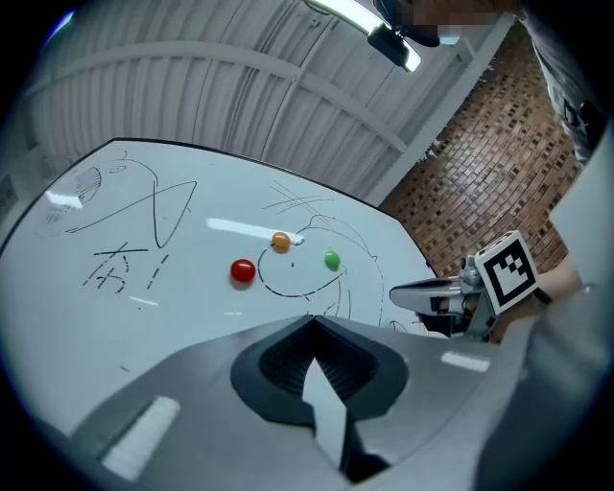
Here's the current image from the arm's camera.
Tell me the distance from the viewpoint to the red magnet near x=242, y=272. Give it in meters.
0.153 metres

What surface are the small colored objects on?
A white surface with marker drawings

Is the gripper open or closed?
It's hard to tell

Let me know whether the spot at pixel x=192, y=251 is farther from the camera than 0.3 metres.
No

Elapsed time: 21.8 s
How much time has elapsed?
The elapsed time is 21.8 seconds.

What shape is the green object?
The green object is round.

